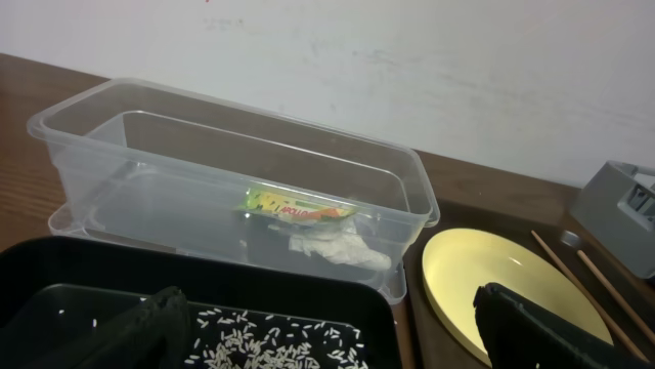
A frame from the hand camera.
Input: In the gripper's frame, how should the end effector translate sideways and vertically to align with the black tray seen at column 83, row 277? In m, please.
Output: It's 0.183 m left and 0.096 m down.
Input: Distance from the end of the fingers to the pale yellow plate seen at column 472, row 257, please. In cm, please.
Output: Something like 33.9 cm.
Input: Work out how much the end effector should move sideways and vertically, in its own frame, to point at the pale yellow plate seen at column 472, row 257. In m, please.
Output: You'd move 0.166 m right and 0.174 m down.
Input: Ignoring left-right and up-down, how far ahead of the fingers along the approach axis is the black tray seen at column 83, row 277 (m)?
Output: 0.118 m forward.
